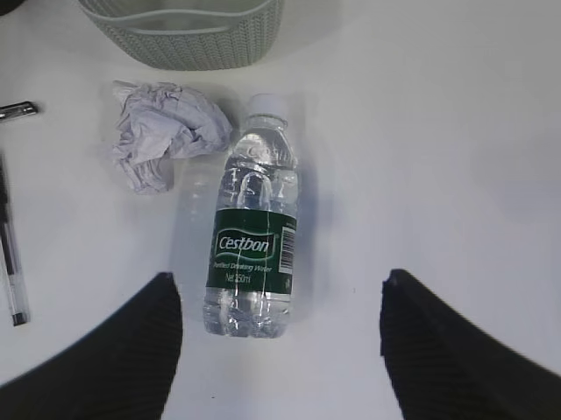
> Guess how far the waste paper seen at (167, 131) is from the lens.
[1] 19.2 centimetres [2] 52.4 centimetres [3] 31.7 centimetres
3
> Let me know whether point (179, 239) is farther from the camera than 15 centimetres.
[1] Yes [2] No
1
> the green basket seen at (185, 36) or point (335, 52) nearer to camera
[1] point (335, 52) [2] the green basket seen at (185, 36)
2
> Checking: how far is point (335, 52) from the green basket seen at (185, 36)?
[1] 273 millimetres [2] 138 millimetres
2
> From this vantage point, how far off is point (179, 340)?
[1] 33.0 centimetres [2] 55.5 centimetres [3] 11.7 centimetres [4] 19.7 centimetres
3
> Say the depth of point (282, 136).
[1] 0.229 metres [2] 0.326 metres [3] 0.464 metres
2
